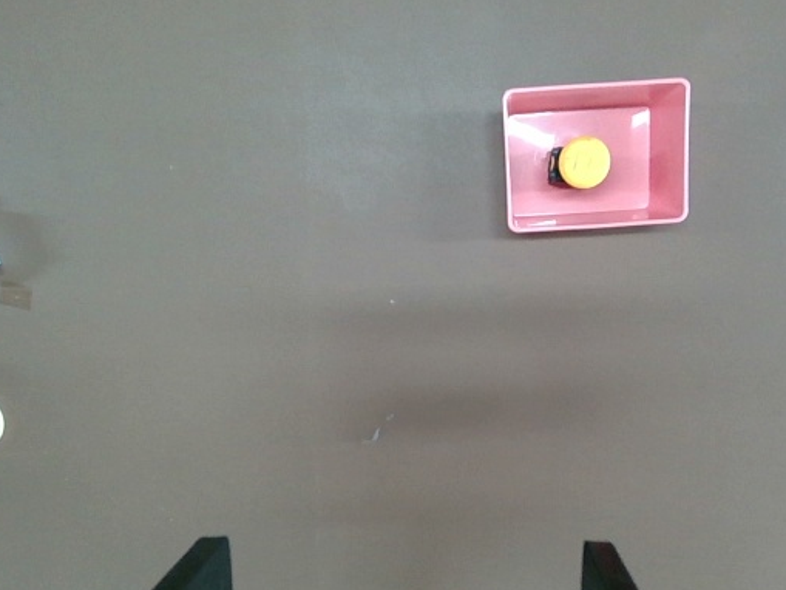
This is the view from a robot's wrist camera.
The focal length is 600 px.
Q1. Would it be wrong to call the yellow button located at [582, 162] the smaller one compared with the pink bin located at [638, 116]?
Options: yes | no
A1. no

Q2. Would a photo of the yellow button located at [582, 162] taken from the same distance as one of the pink bin located at [638, 116] show it larger?
Options: no | yes
A2. no

Q3. After turning this image 90 degrees to the right, is the pink bin located at [638, 116] in the top or bottom half?
Options: top | bottom
A3. bottom

